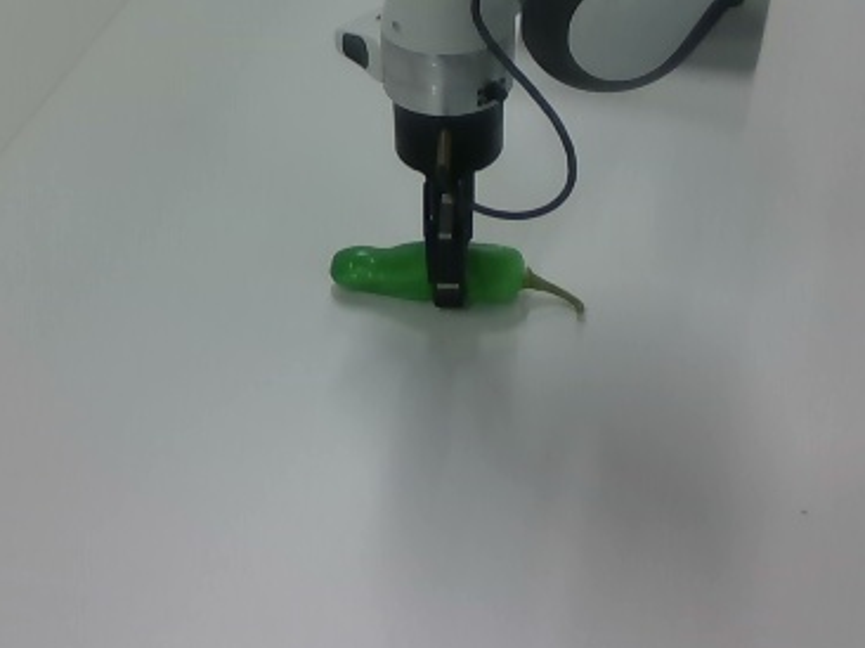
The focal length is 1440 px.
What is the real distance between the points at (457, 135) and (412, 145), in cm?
3.4
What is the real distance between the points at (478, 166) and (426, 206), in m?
0.056
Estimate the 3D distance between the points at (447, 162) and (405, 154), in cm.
3.3
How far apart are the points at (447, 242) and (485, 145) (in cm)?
7.0
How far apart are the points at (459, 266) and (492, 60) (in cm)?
15.5
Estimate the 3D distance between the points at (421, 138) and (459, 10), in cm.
10.6
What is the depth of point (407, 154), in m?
0.984
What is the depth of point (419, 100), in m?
0.940
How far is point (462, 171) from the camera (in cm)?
97.3
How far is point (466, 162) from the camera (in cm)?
97.0
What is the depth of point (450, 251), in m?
0.981
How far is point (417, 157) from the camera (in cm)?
97.7
